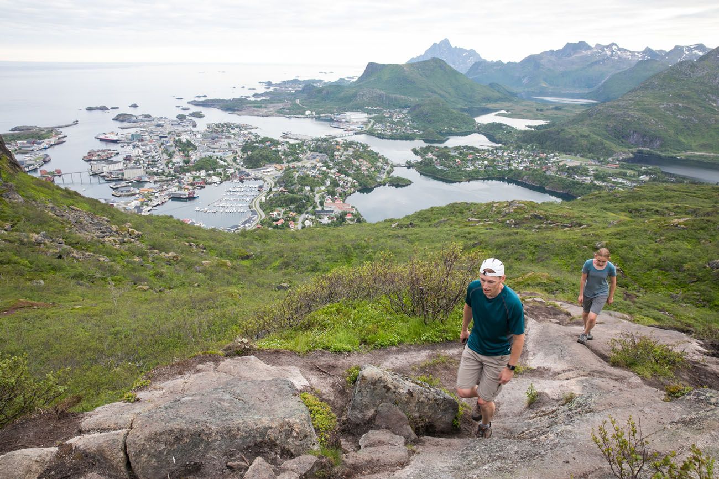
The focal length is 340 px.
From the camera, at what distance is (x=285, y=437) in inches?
173

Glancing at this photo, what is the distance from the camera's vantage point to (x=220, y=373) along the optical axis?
6.04 metres

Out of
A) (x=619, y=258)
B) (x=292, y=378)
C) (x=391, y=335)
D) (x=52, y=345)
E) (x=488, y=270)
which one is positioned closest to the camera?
(x=488, y=270)

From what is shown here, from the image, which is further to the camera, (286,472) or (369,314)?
(369,314)

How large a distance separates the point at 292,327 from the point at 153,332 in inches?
231

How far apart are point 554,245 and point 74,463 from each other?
2713 centimetres

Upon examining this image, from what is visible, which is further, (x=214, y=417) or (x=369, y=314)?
(x=369, y=314)

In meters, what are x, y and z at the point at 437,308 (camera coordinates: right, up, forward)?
(2.10, -1.86, 9.23)

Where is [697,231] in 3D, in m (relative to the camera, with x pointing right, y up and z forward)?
(22.25, 0.55, 22.62)

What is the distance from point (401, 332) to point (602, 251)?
491 centimetres

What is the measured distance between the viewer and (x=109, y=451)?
153 inches

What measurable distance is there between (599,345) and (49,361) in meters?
14.2

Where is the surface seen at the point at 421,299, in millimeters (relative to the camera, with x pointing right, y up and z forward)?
(1673, -1606, 9234)

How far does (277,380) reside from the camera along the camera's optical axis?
5602 mm

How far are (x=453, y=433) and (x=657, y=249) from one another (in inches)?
889

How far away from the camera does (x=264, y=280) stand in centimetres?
2320

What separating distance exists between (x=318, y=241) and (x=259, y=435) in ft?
101

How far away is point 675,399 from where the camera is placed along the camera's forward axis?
4.89 meters

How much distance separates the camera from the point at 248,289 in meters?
20.7

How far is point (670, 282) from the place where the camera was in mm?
17953

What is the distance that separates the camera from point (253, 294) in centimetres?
1925

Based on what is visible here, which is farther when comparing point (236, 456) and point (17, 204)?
point (17, 204)

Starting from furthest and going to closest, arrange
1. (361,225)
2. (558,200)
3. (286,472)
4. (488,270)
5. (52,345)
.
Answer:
(558,200) → (361,225) → (52,345) → (488,270) → (286,472)
